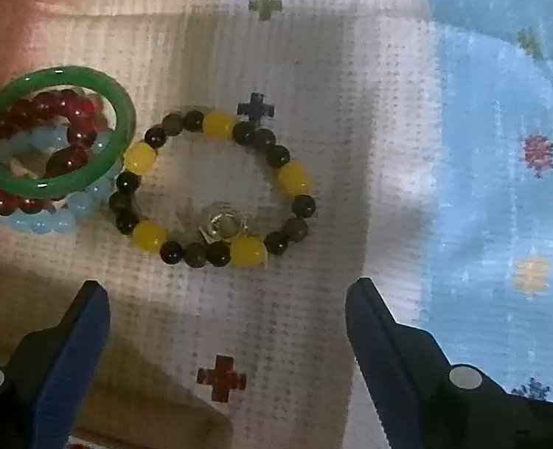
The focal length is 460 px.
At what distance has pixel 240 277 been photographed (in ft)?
0.600

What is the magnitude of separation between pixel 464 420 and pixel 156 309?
0.137m

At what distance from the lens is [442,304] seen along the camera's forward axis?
18.0 centimetres

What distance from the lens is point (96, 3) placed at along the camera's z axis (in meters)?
0.206

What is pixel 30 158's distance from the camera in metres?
0.190

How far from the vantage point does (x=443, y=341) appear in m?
0.176

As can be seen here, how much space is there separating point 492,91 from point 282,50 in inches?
4.10

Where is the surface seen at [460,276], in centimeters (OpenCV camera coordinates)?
(7.9, 2.3, 18.2)

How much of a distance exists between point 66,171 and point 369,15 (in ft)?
0.523

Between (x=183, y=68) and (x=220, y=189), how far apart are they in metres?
0.062

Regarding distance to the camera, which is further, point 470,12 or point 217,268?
point 470,12

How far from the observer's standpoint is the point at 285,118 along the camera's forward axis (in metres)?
0.194

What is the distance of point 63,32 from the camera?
20.2cm

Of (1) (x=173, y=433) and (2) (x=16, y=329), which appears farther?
(2) (x=16, y=329)

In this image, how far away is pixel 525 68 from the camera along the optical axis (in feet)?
0.653

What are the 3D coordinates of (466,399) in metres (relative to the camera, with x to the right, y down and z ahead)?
(0.035, 0.032, 0.074)

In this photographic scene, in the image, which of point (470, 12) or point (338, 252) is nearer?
point (338, 252)

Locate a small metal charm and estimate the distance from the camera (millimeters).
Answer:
[220, 223], 186 millimeters

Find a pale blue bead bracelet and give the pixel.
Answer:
(49, 223)
